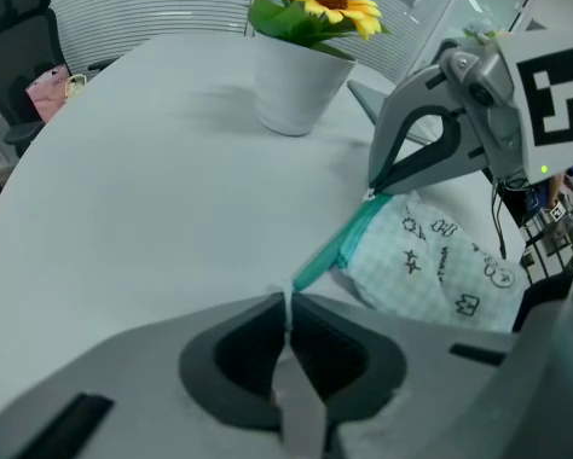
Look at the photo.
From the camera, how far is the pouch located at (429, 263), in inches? About 4.3 in.
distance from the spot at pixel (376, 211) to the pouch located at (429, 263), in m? Around 0.056 m.
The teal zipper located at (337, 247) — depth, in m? Maybe 0.125 m.
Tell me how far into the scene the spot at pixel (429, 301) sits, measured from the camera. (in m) Estimated at 0.102 m.
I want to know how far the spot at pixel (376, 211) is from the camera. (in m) About 0.138 m.
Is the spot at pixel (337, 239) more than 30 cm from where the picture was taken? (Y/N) N
